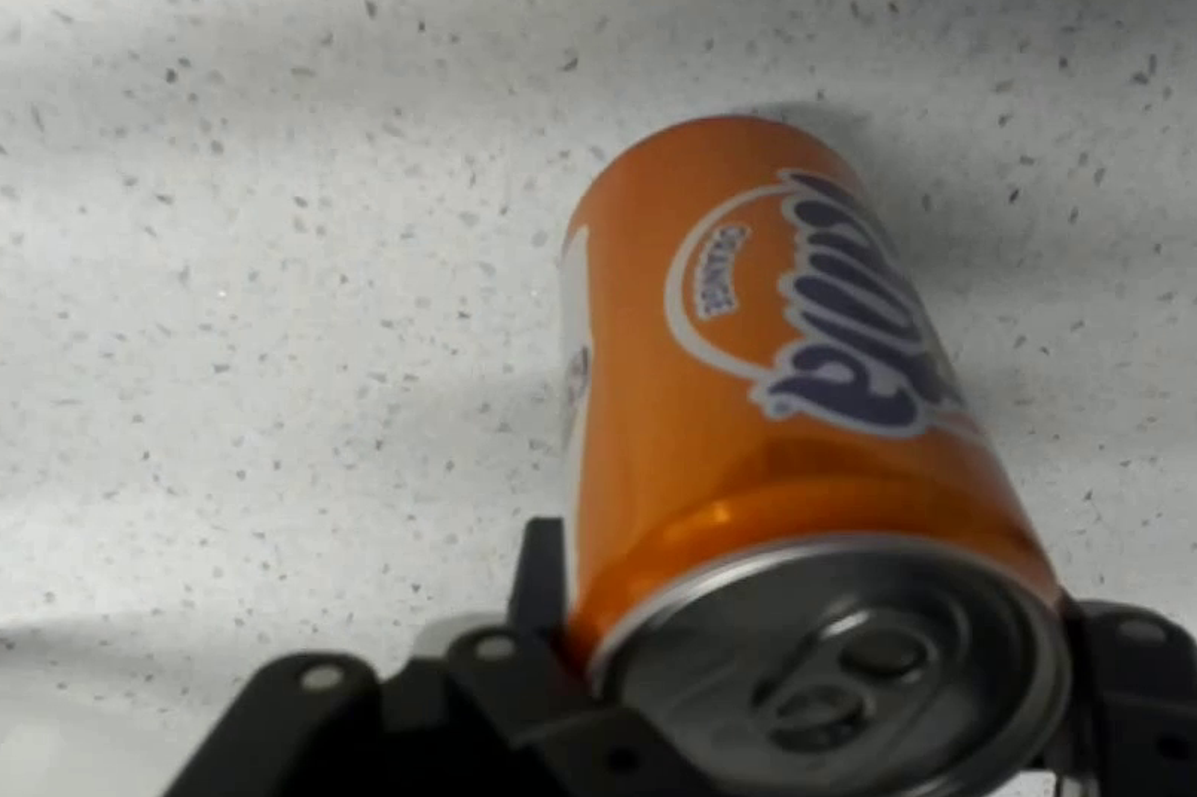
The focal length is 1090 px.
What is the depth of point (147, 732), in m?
0.263
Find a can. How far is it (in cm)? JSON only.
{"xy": [812, 579], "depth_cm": 12.0}
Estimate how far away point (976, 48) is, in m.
0.202
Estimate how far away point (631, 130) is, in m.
0.207
